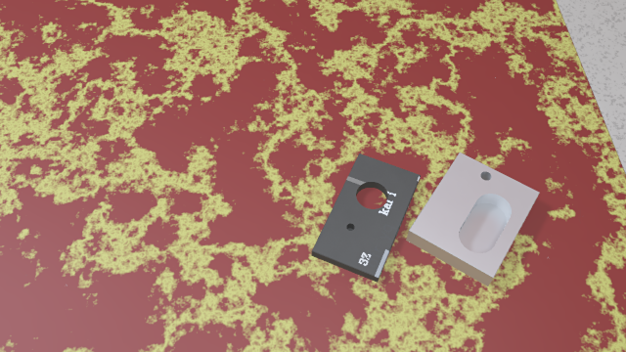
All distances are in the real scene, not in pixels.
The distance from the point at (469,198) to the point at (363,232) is 91 mm.
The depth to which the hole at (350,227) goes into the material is 8 mm.
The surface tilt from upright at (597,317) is 90°.
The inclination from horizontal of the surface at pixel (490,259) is 0°.
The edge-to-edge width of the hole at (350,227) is 7 mm.
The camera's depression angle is 57°.
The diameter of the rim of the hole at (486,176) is 9 mm.
